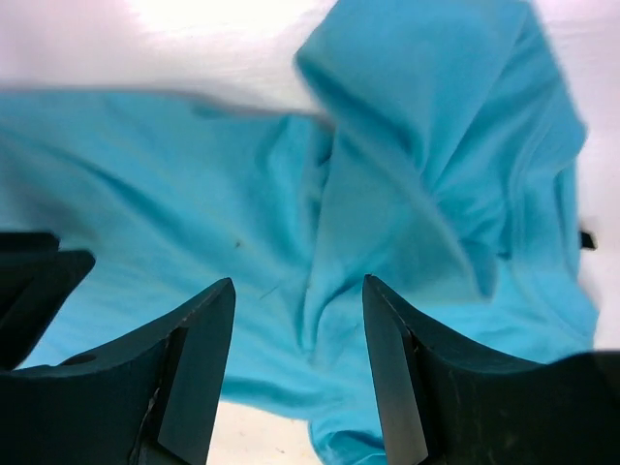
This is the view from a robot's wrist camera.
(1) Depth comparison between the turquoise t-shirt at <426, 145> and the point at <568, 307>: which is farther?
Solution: the point at <568, 307>
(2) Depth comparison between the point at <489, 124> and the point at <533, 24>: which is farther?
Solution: the point at <489, 124>
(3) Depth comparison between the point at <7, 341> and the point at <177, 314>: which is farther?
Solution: the point at <7, 341>
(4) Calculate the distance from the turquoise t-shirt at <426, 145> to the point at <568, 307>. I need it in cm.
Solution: 13.3 cm
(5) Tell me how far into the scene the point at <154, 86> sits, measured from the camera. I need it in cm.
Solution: 19.2 cm
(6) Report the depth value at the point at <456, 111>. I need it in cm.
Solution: 16.9 cm
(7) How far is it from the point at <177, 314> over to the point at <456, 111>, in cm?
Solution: 14.2 cm
